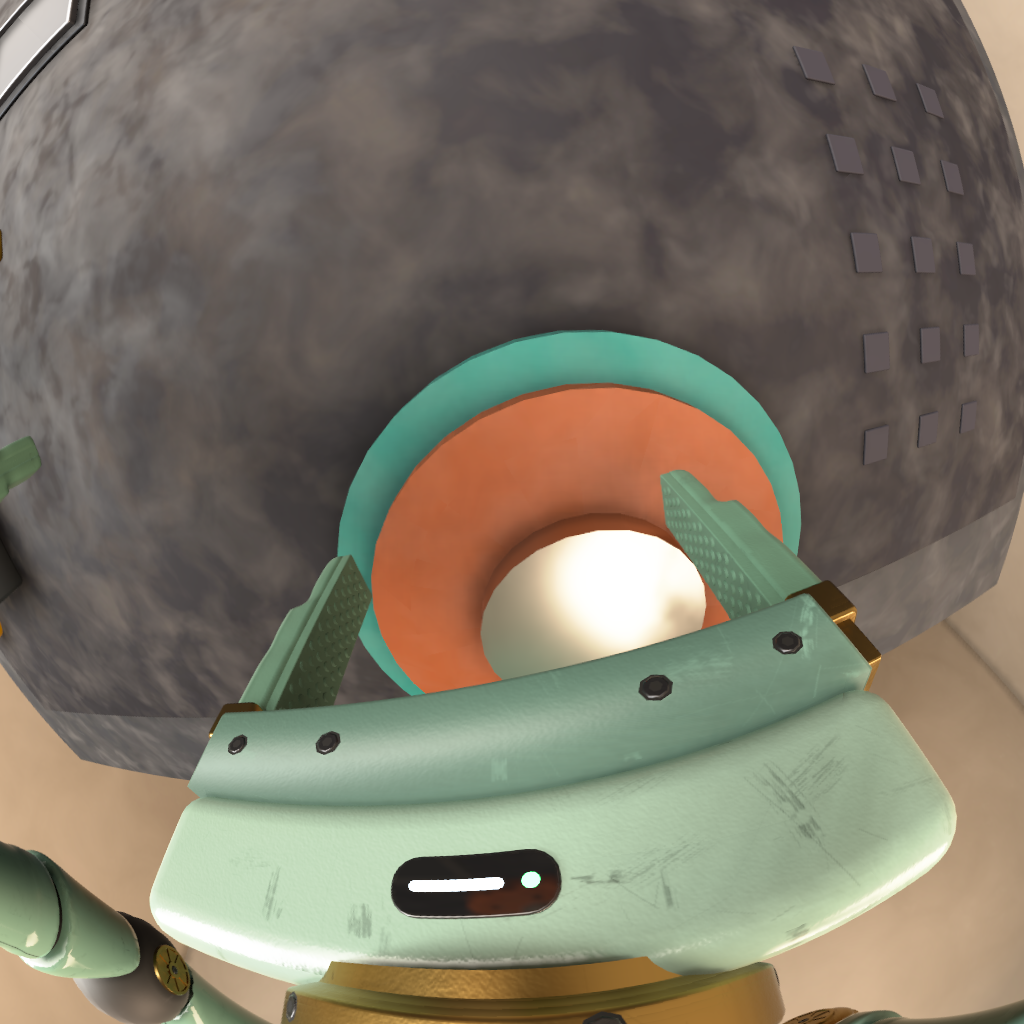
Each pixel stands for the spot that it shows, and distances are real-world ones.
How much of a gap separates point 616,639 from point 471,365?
0.127 m

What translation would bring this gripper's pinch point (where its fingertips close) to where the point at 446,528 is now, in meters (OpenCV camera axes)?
(-0.025, -0.003, 0.024)

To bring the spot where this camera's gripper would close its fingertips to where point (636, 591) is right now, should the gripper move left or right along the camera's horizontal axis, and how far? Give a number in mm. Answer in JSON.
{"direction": "right", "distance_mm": 52}

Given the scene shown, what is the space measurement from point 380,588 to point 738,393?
17.8 cm

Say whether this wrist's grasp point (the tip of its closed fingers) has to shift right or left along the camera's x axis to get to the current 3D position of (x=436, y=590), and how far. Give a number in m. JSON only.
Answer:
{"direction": "left", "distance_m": 0.031}

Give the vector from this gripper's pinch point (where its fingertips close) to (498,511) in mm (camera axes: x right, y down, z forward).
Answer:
(-4, -10, 21)

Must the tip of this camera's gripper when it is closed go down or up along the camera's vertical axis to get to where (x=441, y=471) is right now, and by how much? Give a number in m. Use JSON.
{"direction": "up", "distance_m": 0.025}

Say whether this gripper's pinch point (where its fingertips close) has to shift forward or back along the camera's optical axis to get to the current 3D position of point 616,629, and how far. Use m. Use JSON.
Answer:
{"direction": "forward", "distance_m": 0.027}

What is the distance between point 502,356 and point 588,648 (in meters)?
0.125

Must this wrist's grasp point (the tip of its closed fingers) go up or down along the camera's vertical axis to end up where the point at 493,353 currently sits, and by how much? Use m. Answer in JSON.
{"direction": "up", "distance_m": 0.070}

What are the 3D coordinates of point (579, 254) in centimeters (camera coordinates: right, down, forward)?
(2.8, -10.6, 16.0)

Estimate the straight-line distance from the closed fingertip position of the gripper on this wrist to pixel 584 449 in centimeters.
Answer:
4.5

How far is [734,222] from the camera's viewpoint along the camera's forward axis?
151mm

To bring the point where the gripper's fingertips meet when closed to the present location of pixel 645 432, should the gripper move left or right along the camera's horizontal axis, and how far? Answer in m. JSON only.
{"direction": "right", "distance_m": 0.052}

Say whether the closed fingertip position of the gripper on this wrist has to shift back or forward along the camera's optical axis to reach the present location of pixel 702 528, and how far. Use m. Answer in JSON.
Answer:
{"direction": "back", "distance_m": 0.041}

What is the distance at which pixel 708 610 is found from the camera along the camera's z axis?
20.1 centimetres

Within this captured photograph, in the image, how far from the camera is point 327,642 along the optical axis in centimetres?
12.0

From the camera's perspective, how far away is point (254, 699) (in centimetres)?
9.0

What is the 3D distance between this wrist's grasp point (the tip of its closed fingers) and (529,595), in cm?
3.1

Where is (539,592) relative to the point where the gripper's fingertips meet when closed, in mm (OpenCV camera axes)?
(12, 22, 18)
